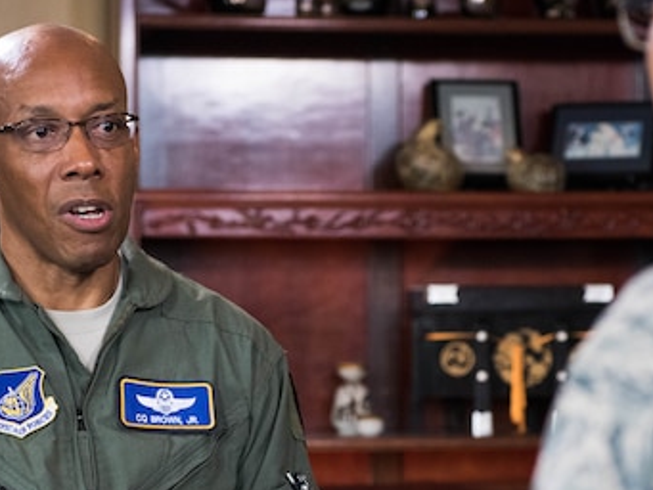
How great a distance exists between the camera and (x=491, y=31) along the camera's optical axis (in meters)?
4.25

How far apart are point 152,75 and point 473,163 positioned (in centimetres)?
82

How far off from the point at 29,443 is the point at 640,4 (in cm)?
128

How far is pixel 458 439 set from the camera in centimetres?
414

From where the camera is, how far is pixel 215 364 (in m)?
2.45

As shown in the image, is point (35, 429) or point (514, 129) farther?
point (514, 129)

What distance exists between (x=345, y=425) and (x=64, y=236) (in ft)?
6.38

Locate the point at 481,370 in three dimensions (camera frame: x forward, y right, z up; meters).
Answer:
(4.27, 0.38, -0.30)

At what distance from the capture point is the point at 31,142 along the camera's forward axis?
2.46 m

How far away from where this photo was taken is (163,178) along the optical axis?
14.5 ft

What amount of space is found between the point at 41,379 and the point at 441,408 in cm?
219

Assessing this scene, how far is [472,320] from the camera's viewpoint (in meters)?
4.32

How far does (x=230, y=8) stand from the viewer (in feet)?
13.9

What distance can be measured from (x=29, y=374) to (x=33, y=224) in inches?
9.2

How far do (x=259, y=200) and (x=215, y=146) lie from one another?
390mm

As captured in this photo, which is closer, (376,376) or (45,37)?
(45,37)

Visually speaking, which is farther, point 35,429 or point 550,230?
point 550,230

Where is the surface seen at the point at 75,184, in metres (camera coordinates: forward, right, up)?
(2.42, -0.34, 0.08)

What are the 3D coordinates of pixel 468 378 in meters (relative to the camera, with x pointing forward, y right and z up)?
(4.29, 0.35, -0.32)

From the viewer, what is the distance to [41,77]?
2.47 m

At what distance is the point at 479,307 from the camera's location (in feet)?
14.2
